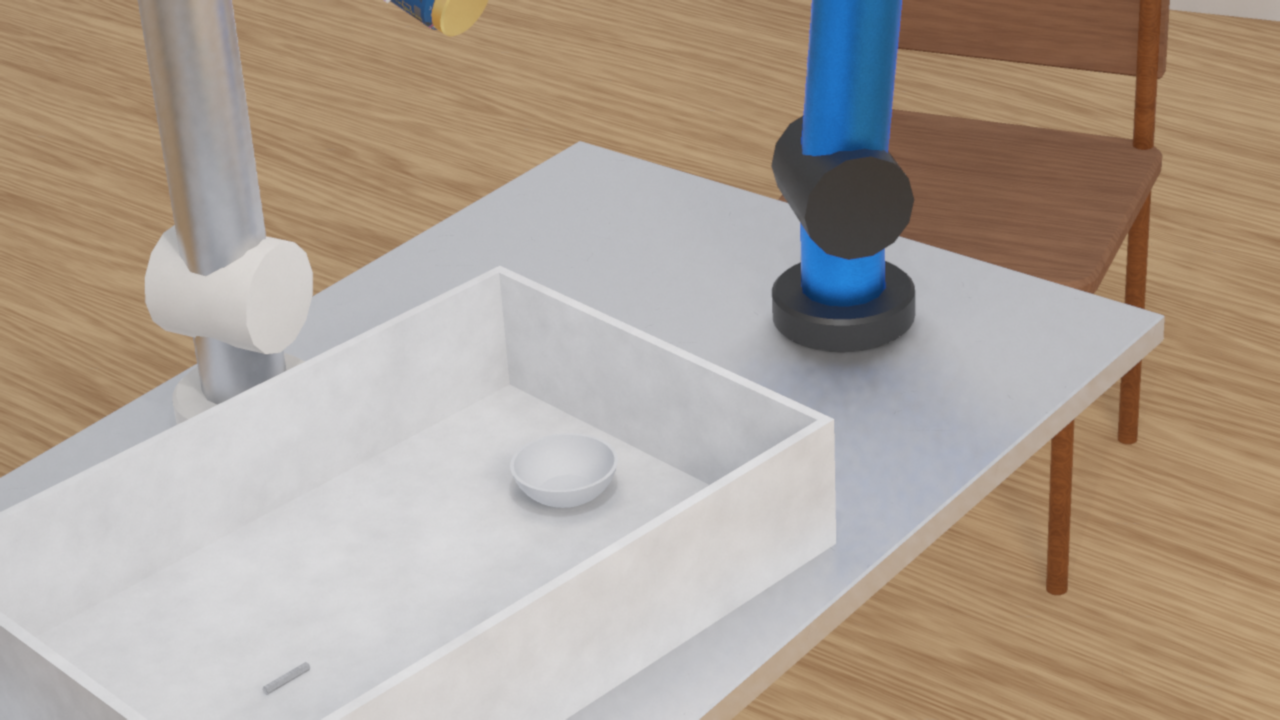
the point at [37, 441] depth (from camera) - 12.0 feet
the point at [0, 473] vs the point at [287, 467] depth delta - 4.9 feet
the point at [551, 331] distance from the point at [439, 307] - 0.3 feet
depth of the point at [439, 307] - 7.1 feet
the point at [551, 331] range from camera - 7.2 feet
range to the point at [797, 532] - 6.5 feet
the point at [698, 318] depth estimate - 7.8 feet
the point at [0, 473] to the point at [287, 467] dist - 5.3 feet
